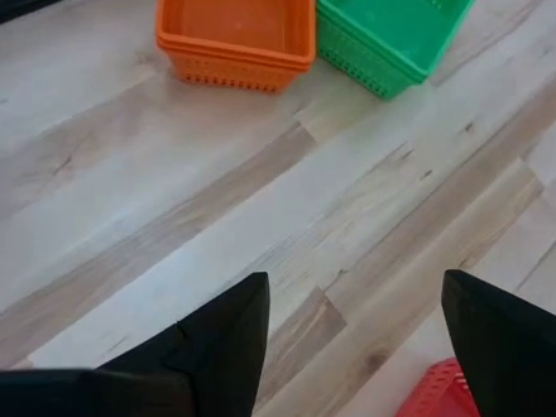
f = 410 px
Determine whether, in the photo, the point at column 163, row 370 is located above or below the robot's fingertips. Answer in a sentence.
In the photo, the point at column 163, row 370 is below the robot's fingertips.
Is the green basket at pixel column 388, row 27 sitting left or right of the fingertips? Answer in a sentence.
Relative to the gripper, the green basket at pixel column 388, row 27 is on the right.
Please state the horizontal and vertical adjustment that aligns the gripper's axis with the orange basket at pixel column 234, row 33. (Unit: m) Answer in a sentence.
To center the orange basket at pixel column 234, row 33 on the tool axis, the gripper moves 0.086 metres to the left and 0.087 metres up.
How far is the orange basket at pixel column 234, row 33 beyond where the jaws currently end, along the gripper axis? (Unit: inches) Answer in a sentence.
Ignoring sideways offset, the orange basket at pixel column 234, row 33 is ahead of the fingertips along the gripper's pointing direction by 11.8 inches.
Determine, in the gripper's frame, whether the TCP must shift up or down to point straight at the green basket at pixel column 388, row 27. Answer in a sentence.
For pointing at the green basket at pixel column 388, row 27, the required vertical shift in the tool frame is up.
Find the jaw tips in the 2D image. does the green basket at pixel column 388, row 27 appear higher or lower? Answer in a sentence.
The green basket at pixel column 388, row 27 is higher in the 2D image.
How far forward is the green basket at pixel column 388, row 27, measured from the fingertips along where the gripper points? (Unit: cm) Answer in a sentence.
Counting only the direction the gripper points, the green basket at pixel column 388, row 27 is ahead of the jaw tips by 37.1 centimetres.
